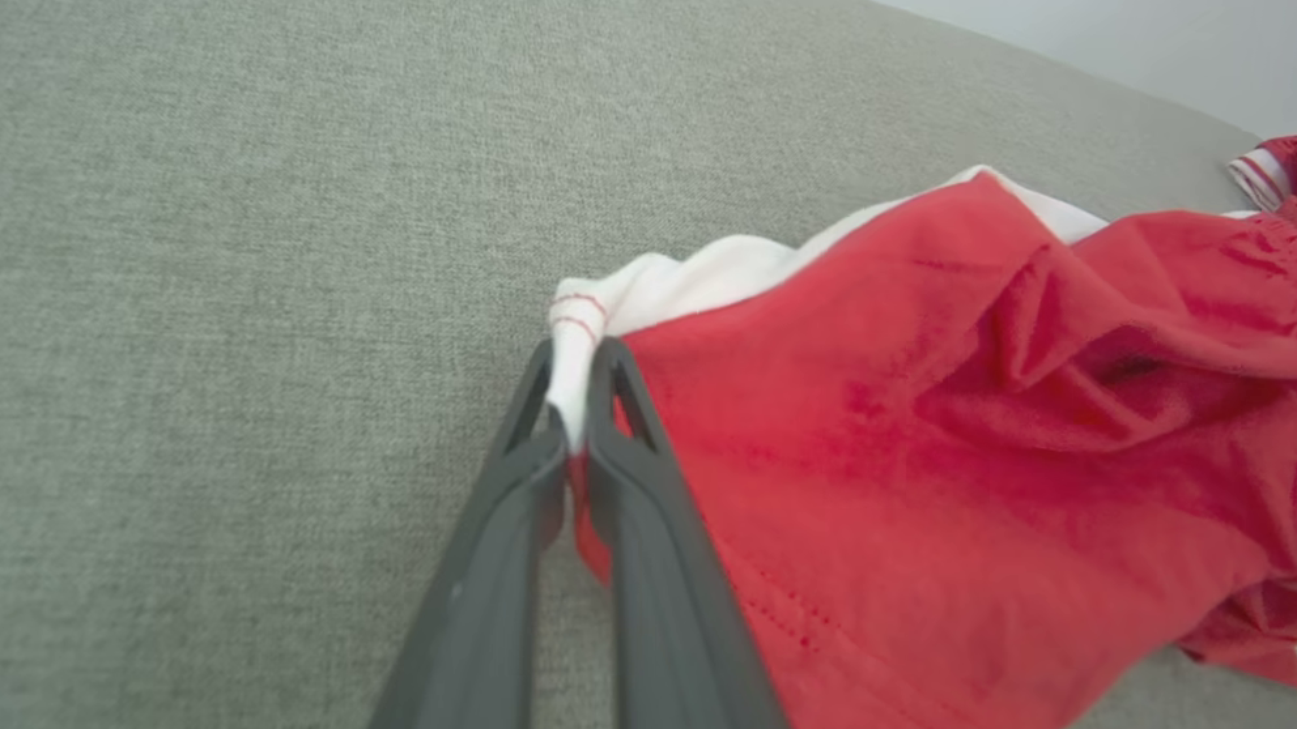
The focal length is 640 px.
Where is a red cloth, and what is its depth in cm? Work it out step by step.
Pixel: (1038, 444)
Edges: (974, 181), (1097, 697)
Apparent size = √((1097 − 974)² + (697 − 181)²) = 530 px
Real size ≈ 11.5 cm
Distance from the camera = focal length × real size / apparent size = 640 × 11.5 / 530 = 13.9 cm
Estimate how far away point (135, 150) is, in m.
0.135
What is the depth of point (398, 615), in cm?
10.4
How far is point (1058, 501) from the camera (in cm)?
15.2
